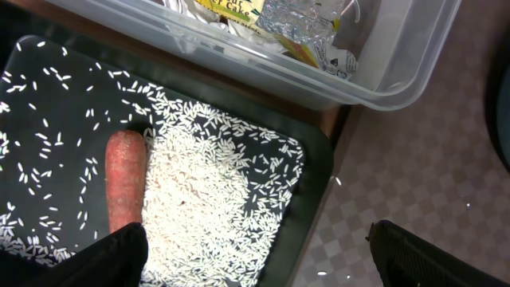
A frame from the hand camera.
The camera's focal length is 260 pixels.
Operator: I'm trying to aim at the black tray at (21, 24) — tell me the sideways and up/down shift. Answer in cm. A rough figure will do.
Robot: It needs 18 cm left and 7 cm up.
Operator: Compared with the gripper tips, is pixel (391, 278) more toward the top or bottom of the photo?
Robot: Pixel (391, 278) is nearer the bottom of the photo than the gripper tips.
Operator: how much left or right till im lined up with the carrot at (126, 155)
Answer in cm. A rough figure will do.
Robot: My estimate is 9 cm left.
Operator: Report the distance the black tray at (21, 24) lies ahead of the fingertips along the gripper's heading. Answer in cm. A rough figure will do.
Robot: Roughly 15 cm ahead of the tips.
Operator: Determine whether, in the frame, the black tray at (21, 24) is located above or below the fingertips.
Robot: In the frame, the black tray at (21, 24) is above the fingertips.
